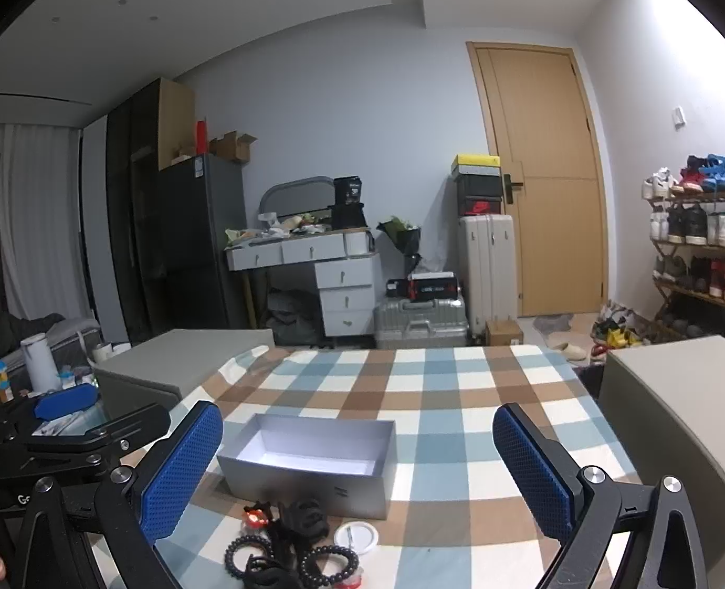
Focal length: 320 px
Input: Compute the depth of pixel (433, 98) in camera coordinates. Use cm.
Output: Looks like 198.2 centimetres.
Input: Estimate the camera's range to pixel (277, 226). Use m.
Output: 2.015 metres.
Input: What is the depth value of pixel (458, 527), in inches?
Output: The camera is 9.4 inches from pixel (458, 527).
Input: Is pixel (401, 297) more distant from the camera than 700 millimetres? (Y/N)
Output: Y
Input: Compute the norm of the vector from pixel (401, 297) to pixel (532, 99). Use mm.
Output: Somewhere around 1800 millimetres.
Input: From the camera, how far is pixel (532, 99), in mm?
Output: About 1832 millimetres.
